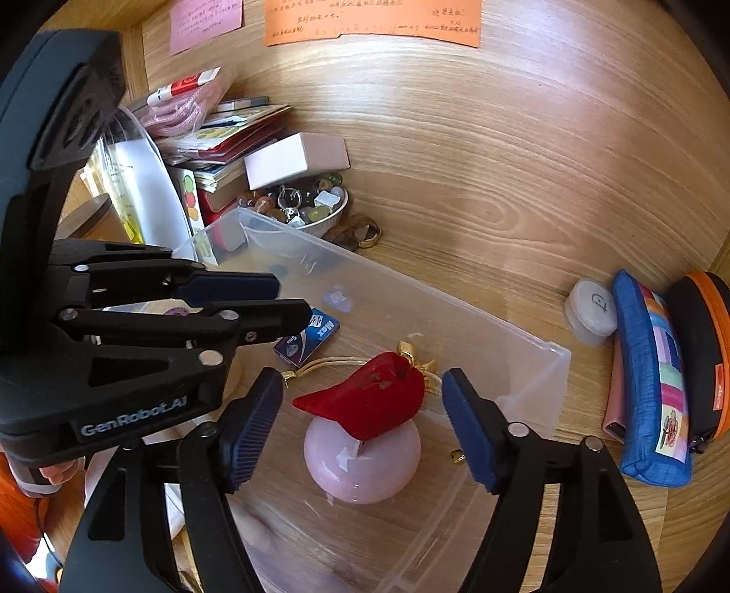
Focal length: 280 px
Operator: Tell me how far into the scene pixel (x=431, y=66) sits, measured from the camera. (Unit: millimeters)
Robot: It's 164 mm away.
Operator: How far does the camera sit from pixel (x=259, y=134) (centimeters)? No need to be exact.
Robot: The depth is 23 cm.
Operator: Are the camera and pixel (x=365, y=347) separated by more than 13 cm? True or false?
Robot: True.
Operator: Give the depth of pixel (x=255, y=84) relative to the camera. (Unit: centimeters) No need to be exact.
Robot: I'd say 23 cm.
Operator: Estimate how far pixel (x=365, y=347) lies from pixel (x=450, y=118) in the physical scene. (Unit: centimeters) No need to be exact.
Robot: 20 cm
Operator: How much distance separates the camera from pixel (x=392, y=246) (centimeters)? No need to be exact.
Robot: Approximately 29 cm.
